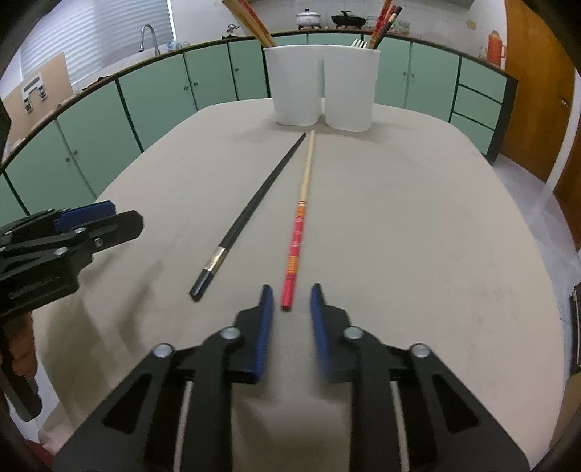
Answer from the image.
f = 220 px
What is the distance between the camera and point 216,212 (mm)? 187
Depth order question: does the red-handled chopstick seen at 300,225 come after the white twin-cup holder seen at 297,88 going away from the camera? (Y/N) N
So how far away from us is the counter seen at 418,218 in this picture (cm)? 16.5
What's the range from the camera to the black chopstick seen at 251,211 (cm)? 18.0
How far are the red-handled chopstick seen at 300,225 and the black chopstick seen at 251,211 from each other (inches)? 1.8
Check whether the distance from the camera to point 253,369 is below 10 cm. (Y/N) Y
